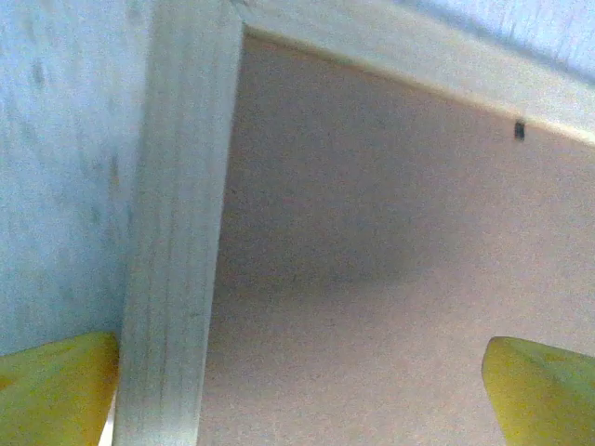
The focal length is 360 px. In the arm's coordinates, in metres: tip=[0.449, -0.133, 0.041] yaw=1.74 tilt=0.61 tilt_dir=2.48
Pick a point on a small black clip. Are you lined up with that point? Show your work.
Small black clip: at (519, 125)
Where the gripper would land if it went straight down: (264, 321)
Offset right in the image ≈ 0.116 m
Offset up in the image ≈ 0.072 m
Image right, in the arm's axes = (cos(yaw), sin(yaw)) = (cos(1.74), sin(1.74)) = (-0.168, 0.986)
Image up, in the arm's axes = (-sin(yaw), cos(yaw)) = (-0.986, -0.168)
Move = offset right · image right + offset up · image up = 0.116 · (-0.168, 0.986) + 0.072 · (-0.986, -0.168) = (-0.090, 0.102) m
Target = tip + move = (0.449, -0.133) + (-0.090, 0.102) = (0.359, -0.031) m
Length of the move = √((-0.090)² + 0.102²) = 0.136 m
Lined up (within 0.02 m)? 0.136 ≥ 0.02, so no
